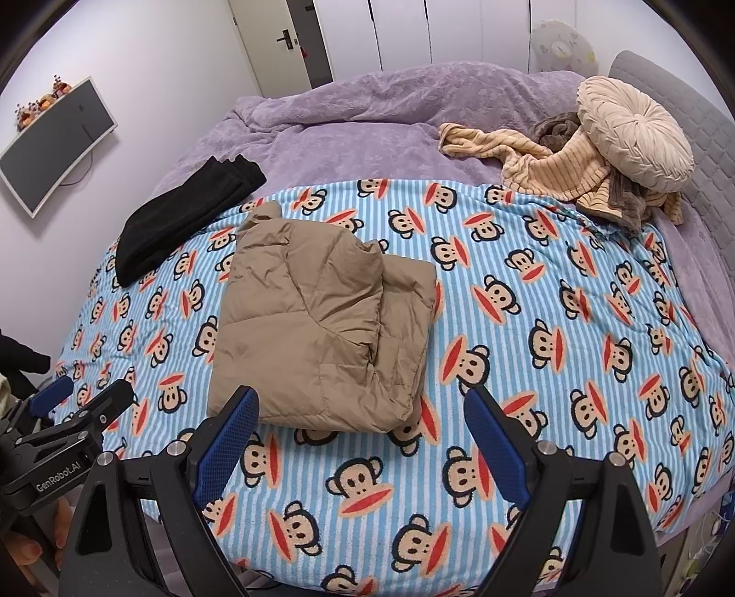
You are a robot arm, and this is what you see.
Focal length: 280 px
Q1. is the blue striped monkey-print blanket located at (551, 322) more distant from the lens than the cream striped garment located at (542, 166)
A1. No.

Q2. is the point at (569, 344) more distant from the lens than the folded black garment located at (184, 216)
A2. No.

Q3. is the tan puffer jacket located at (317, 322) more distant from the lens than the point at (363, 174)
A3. No.

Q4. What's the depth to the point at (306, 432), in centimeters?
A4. 35.4 cm.

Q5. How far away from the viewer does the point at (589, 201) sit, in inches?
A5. 17.7 in.

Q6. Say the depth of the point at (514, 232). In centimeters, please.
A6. 48.6 cm.

